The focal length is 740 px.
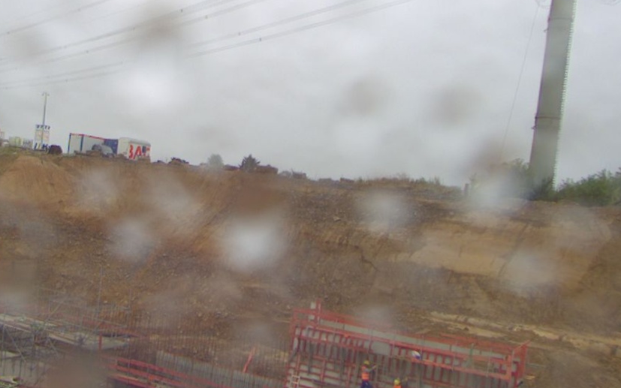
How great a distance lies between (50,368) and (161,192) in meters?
30.7

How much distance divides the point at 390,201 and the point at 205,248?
16578mm

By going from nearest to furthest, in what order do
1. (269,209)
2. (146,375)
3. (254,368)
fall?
(146,375) < (254,368) < (269,209)

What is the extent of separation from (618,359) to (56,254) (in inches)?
1645

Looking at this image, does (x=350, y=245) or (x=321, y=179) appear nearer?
(x=350, y=245)

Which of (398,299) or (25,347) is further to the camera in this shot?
(398,299)

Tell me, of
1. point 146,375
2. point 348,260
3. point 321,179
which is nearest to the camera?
point 146,375

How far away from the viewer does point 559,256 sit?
56263mm

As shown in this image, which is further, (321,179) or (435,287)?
(321,179)

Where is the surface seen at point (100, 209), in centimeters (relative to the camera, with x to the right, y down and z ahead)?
(-1955, 134, 6697)

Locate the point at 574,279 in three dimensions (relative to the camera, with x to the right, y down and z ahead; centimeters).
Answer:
(1762, 573, 5452)

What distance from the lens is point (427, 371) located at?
33.8 m

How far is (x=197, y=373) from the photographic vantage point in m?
41.1

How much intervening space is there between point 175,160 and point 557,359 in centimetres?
4119

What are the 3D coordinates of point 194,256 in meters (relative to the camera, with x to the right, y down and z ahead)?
(-9.46, 4.85, 59.85)

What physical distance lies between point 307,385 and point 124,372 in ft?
33.2

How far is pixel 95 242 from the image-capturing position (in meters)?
63.8

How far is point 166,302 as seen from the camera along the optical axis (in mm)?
55772

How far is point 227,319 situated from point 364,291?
1108 cm

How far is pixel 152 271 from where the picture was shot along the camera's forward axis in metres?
59.4

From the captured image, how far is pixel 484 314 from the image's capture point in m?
52.9

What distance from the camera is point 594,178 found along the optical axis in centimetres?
7955

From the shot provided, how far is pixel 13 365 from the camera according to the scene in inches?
1669
